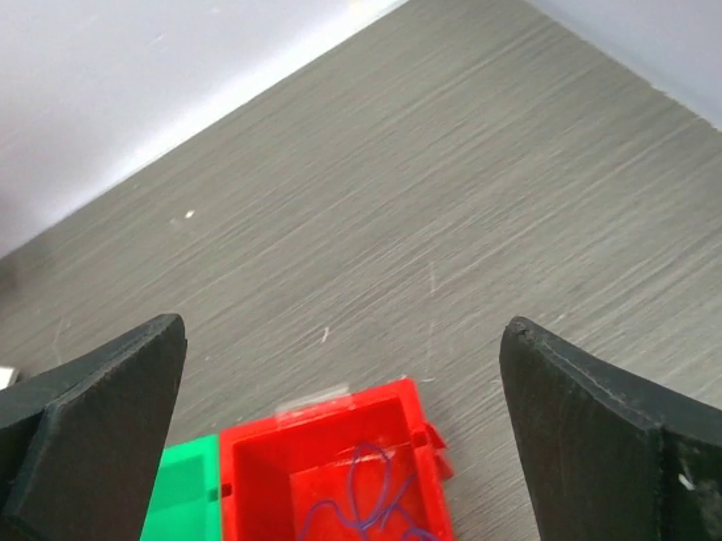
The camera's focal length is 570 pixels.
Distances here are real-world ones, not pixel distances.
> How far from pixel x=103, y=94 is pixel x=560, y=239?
465 mm.
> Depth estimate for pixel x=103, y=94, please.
573 mm.
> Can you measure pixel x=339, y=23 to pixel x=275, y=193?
234 mm.
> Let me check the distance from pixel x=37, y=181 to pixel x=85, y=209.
57 mm.
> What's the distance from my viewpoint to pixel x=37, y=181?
604 mm.
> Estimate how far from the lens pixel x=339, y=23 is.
631 mm.
